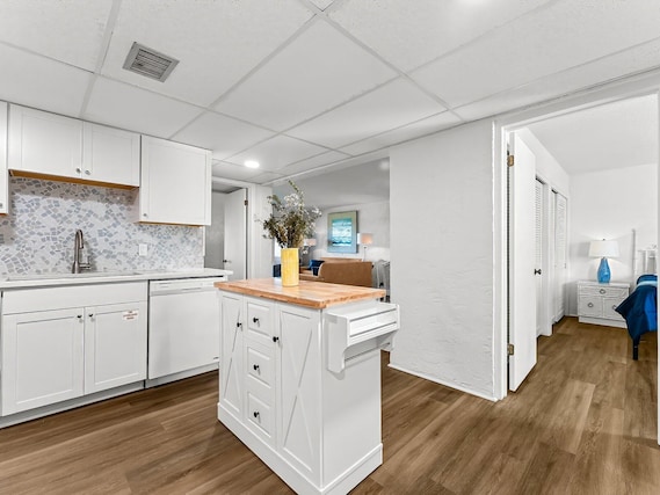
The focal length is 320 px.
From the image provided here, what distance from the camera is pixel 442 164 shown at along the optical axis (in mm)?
2805

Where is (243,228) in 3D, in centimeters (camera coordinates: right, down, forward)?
(-133, -29, 499)

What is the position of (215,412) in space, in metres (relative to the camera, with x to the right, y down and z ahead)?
(-0.85, 1.22, 2.42)

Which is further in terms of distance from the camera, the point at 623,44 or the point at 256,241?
the point at 256,241

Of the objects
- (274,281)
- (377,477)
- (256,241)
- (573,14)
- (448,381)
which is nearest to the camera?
(573,14)

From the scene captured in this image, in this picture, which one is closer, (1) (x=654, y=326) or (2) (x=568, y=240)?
(1) (x=654, y=326)

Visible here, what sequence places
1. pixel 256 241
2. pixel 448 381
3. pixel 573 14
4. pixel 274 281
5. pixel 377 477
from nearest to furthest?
pixel 573 14 → pixel 377 477 → pixel 274 281 → pixel 448 381 → pixel 256 241

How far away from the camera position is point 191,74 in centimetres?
196

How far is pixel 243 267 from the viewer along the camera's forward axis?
4935 millimetres

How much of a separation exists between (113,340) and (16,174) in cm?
149

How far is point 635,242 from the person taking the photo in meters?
4.65

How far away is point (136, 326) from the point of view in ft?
8.85

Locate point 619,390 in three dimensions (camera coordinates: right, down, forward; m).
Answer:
(2.47, 1.21, 2.60)

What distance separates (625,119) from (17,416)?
5.58 meters

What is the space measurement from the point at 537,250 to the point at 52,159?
16.5ft

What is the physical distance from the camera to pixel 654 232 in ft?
14.8

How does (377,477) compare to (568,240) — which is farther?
(568,240)

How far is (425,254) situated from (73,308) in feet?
9.27

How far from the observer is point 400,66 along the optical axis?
1826mm

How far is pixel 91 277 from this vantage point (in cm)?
250

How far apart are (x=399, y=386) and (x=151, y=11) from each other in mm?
2963

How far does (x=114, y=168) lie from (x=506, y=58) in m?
3.08

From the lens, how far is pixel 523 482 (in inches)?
63.1
